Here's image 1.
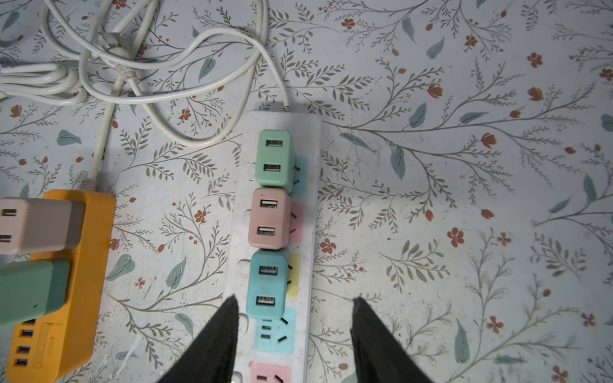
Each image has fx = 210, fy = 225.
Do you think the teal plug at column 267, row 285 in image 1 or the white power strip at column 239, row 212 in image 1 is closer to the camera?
The teal plug.
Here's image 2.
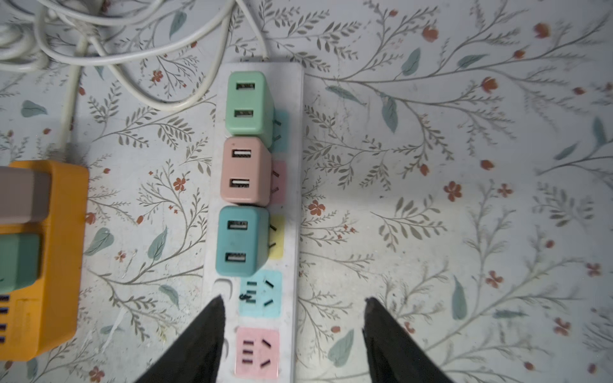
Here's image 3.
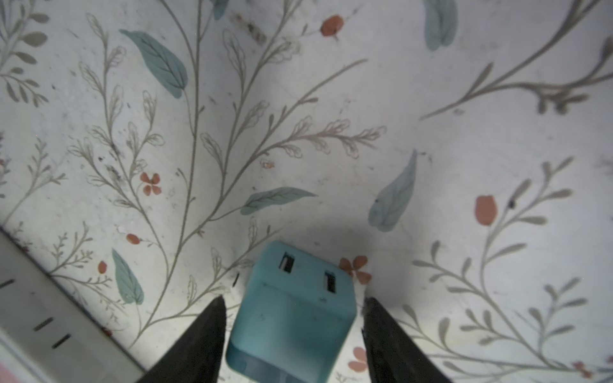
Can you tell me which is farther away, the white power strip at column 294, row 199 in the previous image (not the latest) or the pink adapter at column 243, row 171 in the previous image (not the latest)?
The white power strip.
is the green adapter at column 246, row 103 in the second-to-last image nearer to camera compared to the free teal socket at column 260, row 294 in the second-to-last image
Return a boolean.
True
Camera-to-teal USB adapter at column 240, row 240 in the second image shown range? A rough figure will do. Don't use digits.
Thirteen centimetres.
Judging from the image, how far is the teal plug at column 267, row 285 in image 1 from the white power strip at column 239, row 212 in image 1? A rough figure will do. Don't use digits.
Eight centimetres.
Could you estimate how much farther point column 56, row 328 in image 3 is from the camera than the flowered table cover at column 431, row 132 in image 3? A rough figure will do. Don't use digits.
Four centimetres.
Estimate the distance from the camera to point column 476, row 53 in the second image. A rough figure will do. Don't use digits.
Twenty-one centimetres.
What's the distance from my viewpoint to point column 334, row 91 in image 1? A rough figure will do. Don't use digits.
Twenty-five centimetres.
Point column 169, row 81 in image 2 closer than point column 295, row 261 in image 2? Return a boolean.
False
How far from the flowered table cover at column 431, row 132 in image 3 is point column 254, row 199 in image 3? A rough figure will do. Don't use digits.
Seven centimetres.
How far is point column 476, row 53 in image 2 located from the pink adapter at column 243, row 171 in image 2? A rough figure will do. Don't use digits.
Twenty-five centimetres.
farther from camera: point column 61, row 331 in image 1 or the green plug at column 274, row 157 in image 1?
Point column 61, row 331 in image 1.
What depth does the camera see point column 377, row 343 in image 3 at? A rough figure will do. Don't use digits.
Eight centimetres.
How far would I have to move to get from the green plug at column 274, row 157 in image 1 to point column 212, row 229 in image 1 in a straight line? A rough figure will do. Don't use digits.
Twelve centimetres.
